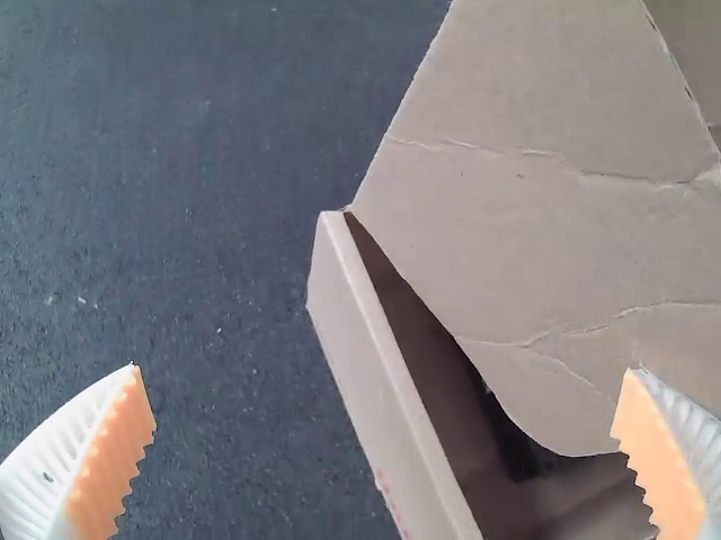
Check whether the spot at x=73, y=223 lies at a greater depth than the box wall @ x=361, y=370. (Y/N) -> Y
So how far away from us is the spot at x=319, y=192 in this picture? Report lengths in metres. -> 0.271 m from the camera.
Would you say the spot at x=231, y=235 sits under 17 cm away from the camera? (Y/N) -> N
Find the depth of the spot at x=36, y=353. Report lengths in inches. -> That's 8.7 in.
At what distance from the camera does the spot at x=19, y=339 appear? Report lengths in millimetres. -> I'd say 221 mm.
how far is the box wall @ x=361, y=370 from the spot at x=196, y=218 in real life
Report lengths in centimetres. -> 11.3 cm
